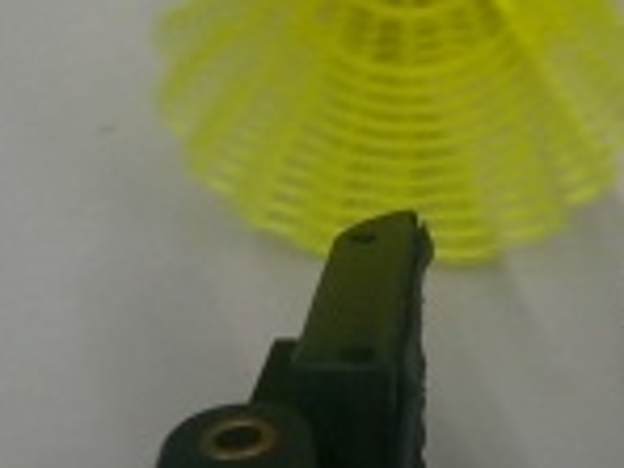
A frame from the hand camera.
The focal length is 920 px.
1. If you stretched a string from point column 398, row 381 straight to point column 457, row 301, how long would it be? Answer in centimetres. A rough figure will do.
~7 centimetres.
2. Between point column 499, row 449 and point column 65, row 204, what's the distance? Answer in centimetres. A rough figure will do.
~8 centimetres.
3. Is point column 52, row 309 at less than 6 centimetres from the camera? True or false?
False.
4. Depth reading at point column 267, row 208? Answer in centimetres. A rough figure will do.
~15 centimetres.
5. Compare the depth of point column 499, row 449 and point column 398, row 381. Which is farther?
Point column 499, row 449.
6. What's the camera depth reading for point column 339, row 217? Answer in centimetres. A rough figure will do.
~15 centimetres.
